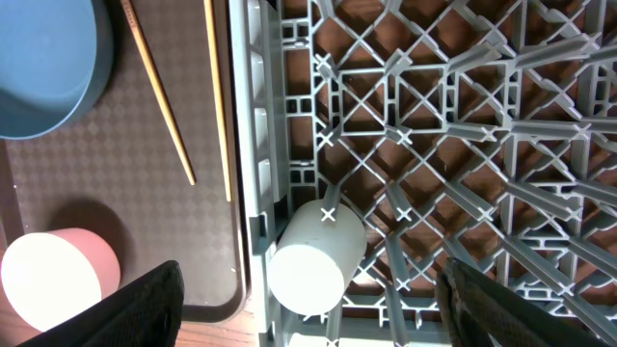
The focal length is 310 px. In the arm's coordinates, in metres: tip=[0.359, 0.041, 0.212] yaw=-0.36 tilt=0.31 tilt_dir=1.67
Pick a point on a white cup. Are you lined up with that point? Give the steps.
White cup: pixel (313, 264)
Going straight down, the gripper lands at: (338, 175)
Offset right in the image ≈ -0.013 m
Offset up in the image ≈ -0.052 m
Image right, in the arm's axes = (cos(yaw), sin(yaw)) = (cos(-0.36), sin(-0.36)) = (0.936, -0.352)
Image up, in the arm's axes = (-sin(yaw), cos(yaw)) = (0.352, 0.936)
Move = offset right × image right + offset up × image up = -0.013 × (0.936, -0.352) + (-0.052) × (0.352, 0.936) = (-0.030, -0.044) m
Target = tip + move = (0.359, 0.041) + (-0.030, -0.044) = (0.329, -0.003) m
Distance to move = √((-0.030)² + (-0.044)²) = 0.053 m
Lined up (within 0.02 m)? 0.053 ≥ 0.02, so no
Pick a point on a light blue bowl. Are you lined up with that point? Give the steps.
Light blue bowl: pixel (56, 40)
Going straight down, the gripper lands at: (338, 175)
Offset right in the image ≈ -0.299 m
Offset up in the image ≈ 0.136 m
Image right, in the arm's axes = (cos(yaw), sin(yaw)) = (cos(-0.36), sin(-0.36)) = (0.936, -0.352)
Image up, in the arm's axes = (-sin(yaw), cos(yaw)) = (0.352, 0.936)
Move = offset right × image right + offset up × image up = -0.299 × (0.936, -0.352) + 0.136 × (0.352, 0.936) = (-0.232, 0.233) m
Target = tip + move = (0.359, 0.041) + (-0.232, 0.233) = (0.127, 0.274) m
Distance to move = √((-0.232)² + 0.233²) = 0.329 m
Lined up (within 0.02 m)? 0.329 ≥ 0.02, so no
